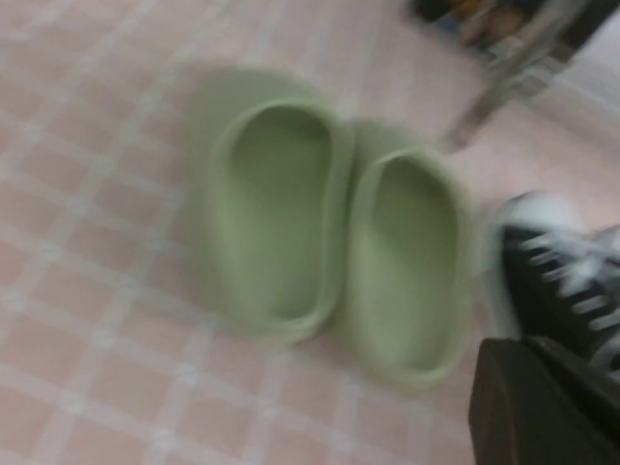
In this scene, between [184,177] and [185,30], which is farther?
[185,30]

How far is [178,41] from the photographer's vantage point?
18.97 inches

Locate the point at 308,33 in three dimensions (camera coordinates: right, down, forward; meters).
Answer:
(-0.002, -0.188, 0.554)

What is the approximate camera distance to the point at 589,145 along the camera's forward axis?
604 mm

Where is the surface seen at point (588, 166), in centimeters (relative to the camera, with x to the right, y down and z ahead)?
(27.1, -6.5, 58.3)

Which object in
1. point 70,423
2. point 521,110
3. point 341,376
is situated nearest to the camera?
point 70,423

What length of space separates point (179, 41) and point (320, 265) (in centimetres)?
23.8

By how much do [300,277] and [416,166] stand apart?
0.381 feet

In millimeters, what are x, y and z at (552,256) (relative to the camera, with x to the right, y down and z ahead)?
(171, 17, 419)

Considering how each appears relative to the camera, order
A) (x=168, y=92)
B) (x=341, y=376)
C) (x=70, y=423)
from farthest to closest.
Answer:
(x=168, y=92), (x=341, y=376), (x=70, y=423)

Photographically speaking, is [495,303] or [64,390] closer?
[64,390]

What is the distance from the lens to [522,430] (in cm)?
9.0

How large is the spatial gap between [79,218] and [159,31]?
199 millimetres

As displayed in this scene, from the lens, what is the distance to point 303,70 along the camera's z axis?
0.519 meters

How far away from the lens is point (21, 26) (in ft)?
1.407

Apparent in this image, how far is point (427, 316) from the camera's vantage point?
378 millimetres

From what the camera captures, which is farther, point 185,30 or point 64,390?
point 185,30

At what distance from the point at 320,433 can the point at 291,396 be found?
2.6cm

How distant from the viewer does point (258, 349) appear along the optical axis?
0.351 m

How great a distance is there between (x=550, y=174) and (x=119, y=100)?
38.9 cm

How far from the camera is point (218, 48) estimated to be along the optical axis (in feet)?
1.626

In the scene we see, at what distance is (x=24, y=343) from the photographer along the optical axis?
0.308 metres

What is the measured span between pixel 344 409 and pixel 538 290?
0.158m
